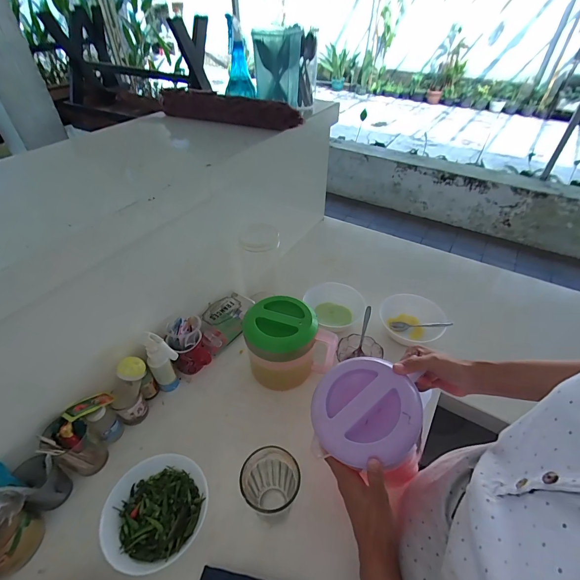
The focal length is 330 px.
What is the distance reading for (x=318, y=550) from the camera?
1.512 ft

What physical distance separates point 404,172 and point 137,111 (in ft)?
6.069

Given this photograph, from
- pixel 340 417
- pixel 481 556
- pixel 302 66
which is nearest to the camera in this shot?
pixel 481 556

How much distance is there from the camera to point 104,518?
1.507 feet

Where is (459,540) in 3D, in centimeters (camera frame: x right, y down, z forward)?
(14.3, 21.2, 27.5)

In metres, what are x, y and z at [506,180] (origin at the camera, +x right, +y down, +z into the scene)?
(1.412, -0.713, 2.125)

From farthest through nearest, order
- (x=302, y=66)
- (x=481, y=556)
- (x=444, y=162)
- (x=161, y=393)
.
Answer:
(x=444, y=162) → (x=302, y=66) → (x=161, y=393) → (x=481, y=556)

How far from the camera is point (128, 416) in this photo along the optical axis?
581mm

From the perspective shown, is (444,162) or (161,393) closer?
(161,393)

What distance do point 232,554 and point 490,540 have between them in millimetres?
370

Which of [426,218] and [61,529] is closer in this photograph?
[61,529]

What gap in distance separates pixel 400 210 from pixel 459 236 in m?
0.460

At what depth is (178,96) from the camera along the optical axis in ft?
2.489

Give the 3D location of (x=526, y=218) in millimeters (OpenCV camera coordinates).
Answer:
(1555, -469, 2141)

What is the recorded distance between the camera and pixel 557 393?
0.261 metres

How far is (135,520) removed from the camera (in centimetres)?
47.5

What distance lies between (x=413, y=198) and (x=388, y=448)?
2.336 meters

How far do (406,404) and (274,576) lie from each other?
310mm

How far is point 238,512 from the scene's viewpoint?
0.493 meters

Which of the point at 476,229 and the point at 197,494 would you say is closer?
the point at 197,494

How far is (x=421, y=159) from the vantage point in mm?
2438

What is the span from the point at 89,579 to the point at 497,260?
2358 millimetres

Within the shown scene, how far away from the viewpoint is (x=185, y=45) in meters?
1.446
